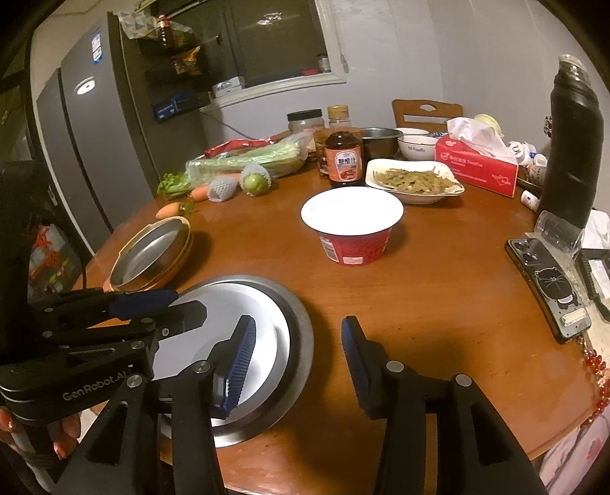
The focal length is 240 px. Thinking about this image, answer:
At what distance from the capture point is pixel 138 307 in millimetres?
139

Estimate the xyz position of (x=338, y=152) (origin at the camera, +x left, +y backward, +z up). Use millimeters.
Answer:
(-61, -351, 177)

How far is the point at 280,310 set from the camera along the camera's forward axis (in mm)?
153

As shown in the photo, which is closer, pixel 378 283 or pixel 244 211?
pixel 378 283

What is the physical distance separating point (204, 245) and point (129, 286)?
0.142m

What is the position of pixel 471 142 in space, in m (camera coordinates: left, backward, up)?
(-0.334, -0.328, 0.232)

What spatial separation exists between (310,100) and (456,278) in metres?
1.364

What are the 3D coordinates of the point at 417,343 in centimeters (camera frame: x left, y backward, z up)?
(-9.5, -16.6, -6.7)

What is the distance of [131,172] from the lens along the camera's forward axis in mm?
808

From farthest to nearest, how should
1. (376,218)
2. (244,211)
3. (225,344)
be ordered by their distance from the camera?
1. (244,211)
2. (376,218)
3. (225,344)

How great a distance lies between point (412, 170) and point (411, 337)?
346mm

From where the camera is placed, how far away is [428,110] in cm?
93.1

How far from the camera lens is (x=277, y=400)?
0.112 m

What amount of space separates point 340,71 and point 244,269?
1354 millimetres

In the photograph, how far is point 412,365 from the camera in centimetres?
15.3

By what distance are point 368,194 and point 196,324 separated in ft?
0.767

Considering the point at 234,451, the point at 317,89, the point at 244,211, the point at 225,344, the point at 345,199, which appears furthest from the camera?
the point at 317,89

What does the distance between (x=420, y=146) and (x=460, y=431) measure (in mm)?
516

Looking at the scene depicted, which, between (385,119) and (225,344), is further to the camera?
(385,119)

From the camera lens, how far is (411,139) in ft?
1.588

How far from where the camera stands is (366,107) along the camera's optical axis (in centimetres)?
114.9

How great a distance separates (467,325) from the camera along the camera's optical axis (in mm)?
164

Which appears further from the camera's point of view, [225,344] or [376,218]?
[376,218]
